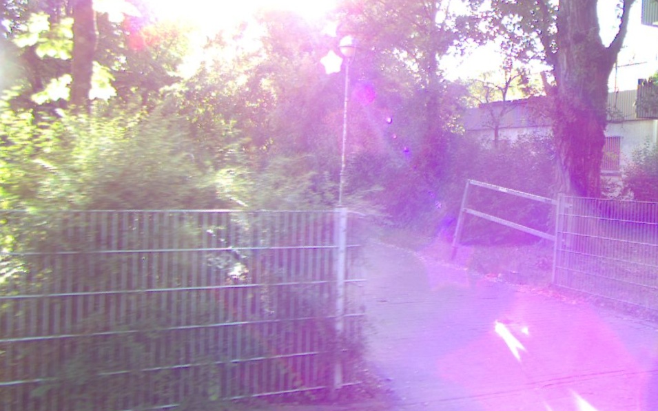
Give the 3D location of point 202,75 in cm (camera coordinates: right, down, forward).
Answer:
(-528, -537, 2975)

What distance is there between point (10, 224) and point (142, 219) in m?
0.63

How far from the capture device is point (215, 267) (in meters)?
4.42

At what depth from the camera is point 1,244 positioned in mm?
3868

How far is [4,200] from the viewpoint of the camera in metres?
3.58

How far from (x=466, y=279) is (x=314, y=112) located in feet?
44.2

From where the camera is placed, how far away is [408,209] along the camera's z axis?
1501 centimetres

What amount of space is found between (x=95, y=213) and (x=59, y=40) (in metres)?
5.42

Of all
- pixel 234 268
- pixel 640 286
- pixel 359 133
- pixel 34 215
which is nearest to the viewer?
pixel 34 215

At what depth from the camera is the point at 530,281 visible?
7880mm

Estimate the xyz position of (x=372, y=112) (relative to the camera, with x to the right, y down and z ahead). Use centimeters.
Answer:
(109, -221, 1667)

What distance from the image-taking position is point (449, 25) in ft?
39.2

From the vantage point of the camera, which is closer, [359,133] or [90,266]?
[90,266]

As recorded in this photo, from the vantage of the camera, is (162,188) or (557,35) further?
(557,35)

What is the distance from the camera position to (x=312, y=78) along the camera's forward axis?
18944 millimetres

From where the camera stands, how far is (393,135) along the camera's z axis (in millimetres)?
14703

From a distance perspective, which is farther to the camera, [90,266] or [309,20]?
[309,20]

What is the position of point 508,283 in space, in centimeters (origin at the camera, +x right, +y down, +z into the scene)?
(211, 89, 777)

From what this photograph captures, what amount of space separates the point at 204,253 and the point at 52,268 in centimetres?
120

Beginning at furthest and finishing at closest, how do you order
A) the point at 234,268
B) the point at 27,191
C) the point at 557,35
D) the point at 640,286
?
the point at 557,35 → the point at 640,286 → the point at 234,268 → the point at 27,191

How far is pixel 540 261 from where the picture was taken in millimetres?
9257

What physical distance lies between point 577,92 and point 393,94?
24.7 feet

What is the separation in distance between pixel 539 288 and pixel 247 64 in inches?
905
